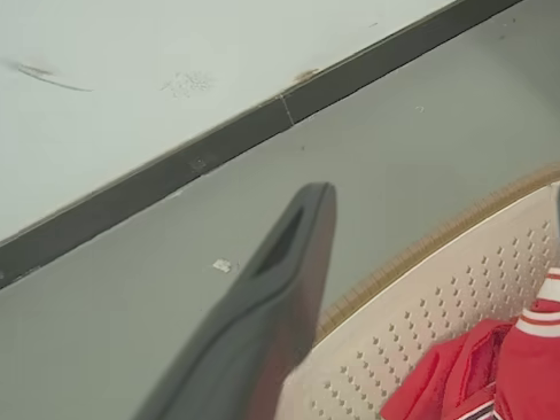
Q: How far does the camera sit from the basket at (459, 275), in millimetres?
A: roughly 346 millimetres
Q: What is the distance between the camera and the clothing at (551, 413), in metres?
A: roughly 0.305 metres
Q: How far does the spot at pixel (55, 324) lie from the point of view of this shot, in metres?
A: roughly 0.570 metres
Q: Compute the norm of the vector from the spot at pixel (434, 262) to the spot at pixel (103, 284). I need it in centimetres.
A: roughly 34.5 centimetres
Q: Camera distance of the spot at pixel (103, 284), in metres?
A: roughly 0.577 metres
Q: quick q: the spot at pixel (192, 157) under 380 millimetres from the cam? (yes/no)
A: no
